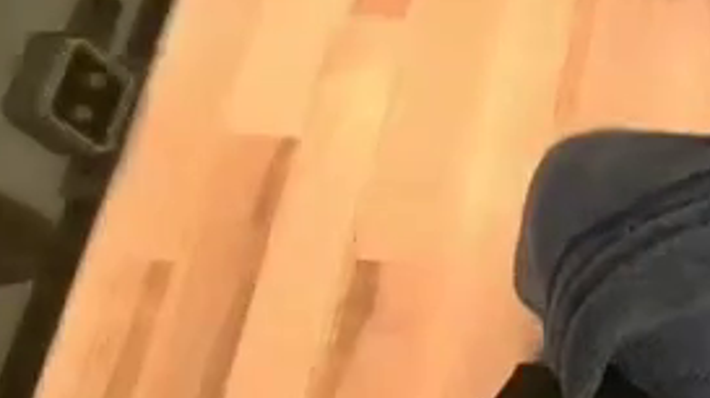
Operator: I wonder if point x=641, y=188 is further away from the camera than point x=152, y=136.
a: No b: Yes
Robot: a
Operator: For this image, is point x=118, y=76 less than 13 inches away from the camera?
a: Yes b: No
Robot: b
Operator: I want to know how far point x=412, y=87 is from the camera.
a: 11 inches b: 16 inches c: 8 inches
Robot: b
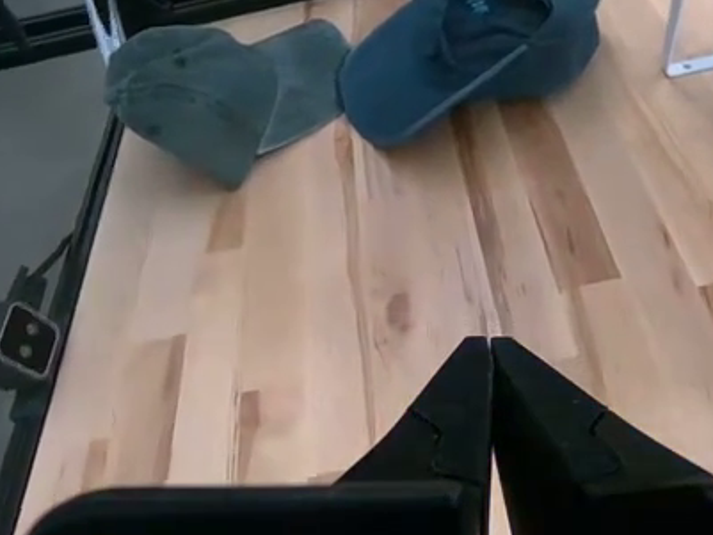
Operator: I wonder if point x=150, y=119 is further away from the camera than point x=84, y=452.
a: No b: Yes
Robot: b
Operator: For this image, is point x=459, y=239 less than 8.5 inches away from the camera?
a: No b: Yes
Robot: a
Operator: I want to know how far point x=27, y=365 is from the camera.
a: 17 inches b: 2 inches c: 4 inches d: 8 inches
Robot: a
